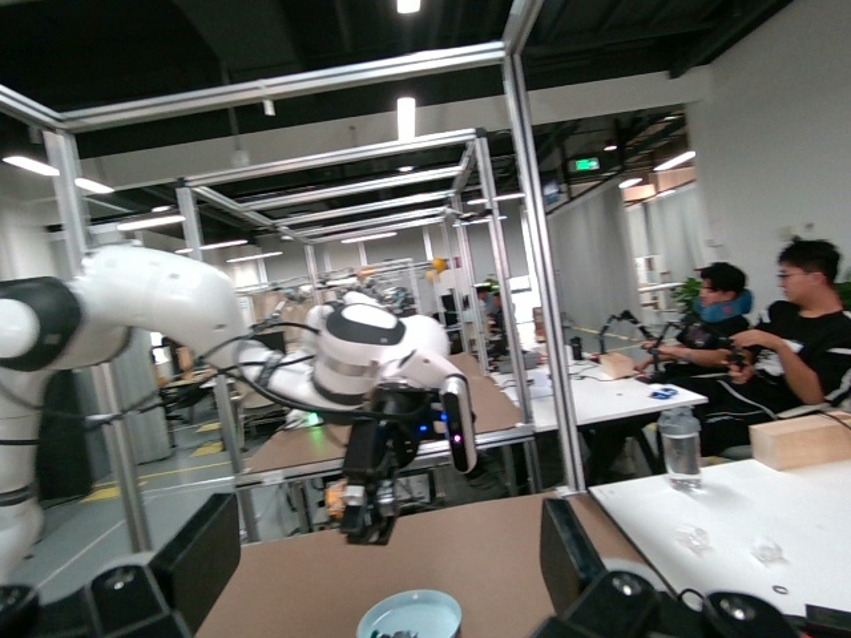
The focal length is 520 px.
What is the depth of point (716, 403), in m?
2.349
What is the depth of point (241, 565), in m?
1.276
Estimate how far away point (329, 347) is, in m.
0.601
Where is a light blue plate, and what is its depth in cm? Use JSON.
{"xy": [410, 616], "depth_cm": 93.6}
